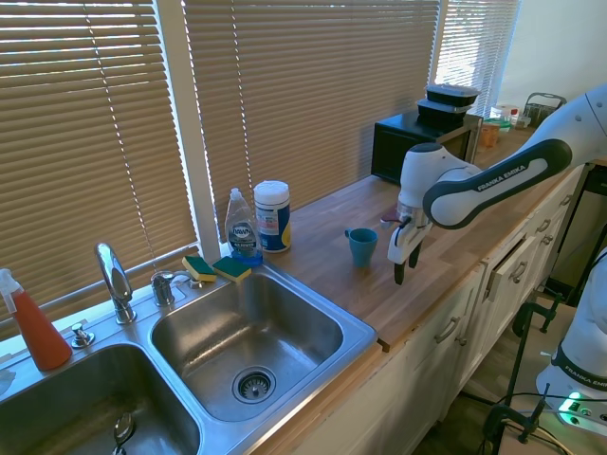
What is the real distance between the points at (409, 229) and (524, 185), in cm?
26.1
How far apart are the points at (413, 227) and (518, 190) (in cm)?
25.0
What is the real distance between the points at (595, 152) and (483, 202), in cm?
18.5
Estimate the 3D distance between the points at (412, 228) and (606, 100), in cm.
40.9
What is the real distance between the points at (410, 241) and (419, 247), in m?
0.122
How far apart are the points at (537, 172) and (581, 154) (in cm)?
7.2
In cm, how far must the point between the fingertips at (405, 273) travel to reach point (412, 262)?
4.2
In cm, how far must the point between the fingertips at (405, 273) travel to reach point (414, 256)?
5.2
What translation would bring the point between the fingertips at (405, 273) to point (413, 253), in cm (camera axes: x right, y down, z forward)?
2.2, -5.2, 0.8
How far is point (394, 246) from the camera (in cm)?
86.6
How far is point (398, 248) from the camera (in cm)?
86.0
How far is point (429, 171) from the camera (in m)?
0.807
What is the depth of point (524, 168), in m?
0.652
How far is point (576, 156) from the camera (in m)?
0.634
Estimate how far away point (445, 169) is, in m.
0.808
